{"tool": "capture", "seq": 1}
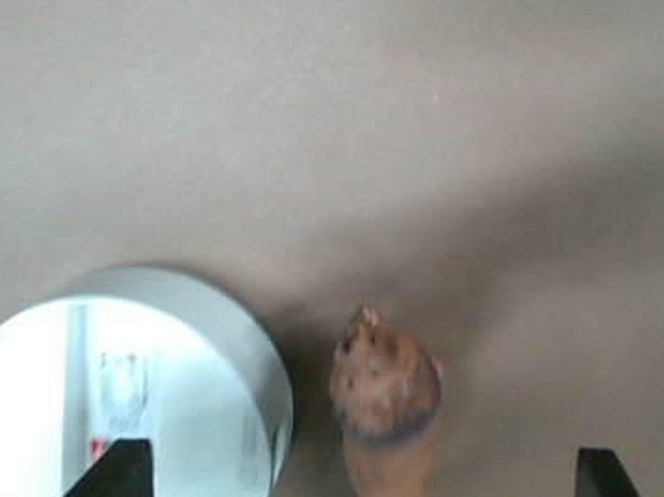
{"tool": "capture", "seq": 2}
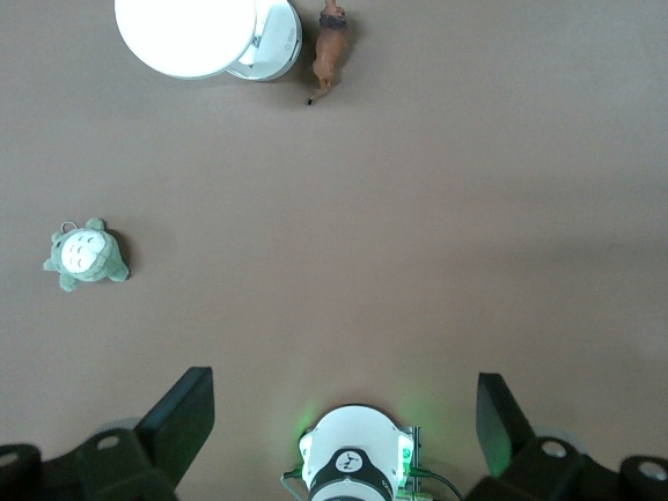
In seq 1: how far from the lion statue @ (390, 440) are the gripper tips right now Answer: 41 mm
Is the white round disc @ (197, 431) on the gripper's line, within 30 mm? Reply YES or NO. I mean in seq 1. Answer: NO
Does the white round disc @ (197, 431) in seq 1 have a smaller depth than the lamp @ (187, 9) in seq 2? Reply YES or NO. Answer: YES
